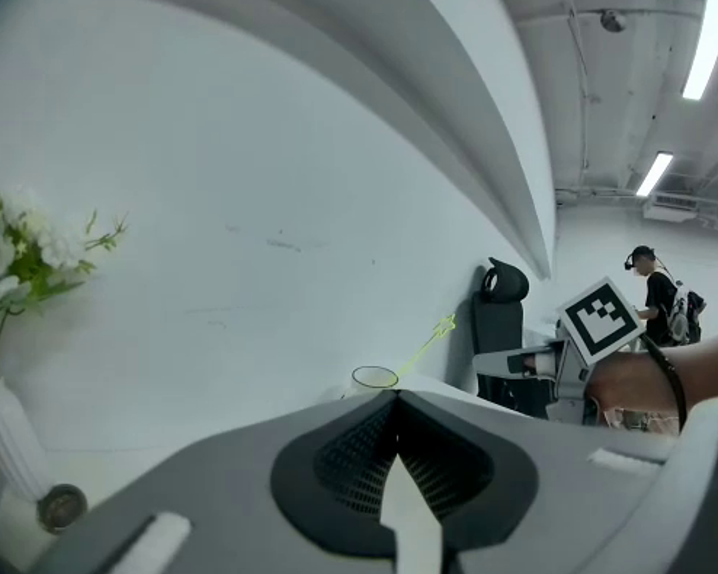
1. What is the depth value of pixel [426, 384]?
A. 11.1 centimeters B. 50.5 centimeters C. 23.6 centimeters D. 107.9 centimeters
B
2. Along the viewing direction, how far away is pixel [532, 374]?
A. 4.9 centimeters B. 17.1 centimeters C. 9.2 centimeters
B
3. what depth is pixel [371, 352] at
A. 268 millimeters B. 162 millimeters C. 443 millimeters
C
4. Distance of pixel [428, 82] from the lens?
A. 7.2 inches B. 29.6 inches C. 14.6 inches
C
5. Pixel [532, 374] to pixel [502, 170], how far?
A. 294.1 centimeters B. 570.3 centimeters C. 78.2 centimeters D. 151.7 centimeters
C
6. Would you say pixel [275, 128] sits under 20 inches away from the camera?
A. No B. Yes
B
